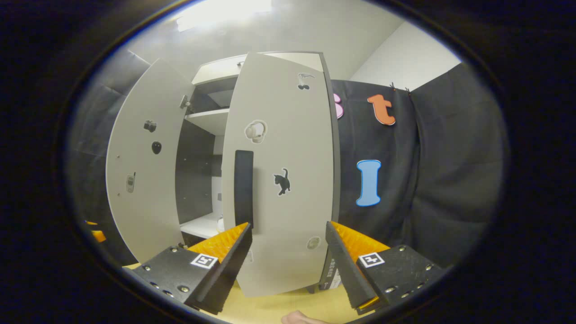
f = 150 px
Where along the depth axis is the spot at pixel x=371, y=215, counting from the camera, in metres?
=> 0.767
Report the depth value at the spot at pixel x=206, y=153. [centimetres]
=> 60.9
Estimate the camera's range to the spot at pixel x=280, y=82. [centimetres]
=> 30.8
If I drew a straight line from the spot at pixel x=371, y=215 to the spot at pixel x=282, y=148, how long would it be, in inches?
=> 32.6
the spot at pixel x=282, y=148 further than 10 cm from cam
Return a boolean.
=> True
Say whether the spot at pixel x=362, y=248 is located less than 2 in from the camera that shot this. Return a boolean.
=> False
